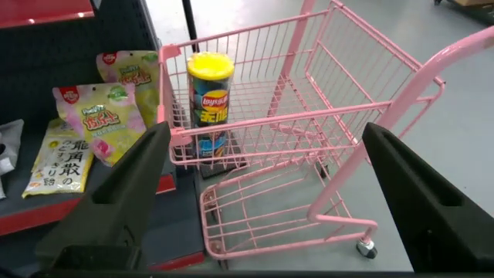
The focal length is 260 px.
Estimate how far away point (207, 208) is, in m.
1.01
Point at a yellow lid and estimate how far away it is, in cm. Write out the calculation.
Pixel: (210, 65)
Edges: (187, 66), (233, 66)
Size in pixels = 233 - 187 = 46 px
Actual size: about 6.6 cm
Distance = focal length * actual size / size in pixels = 260 * 6.6 / 46 = 37.3 cm
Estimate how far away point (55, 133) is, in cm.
69.5
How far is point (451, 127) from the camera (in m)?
1.39
